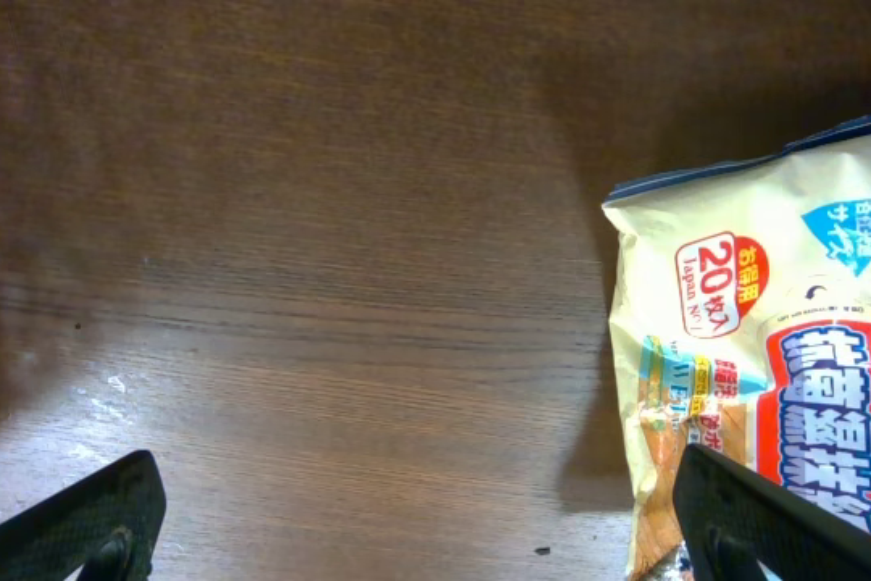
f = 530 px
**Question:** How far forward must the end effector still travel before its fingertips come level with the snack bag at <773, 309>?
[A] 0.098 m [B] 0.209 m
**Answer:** [A] 0.098 m

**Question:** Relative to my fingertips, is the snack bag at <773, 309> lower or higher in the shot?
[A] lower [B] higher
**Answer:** [B] higher

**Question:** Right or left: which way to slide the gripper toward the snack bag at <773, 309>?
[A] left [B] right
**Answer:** [B] right

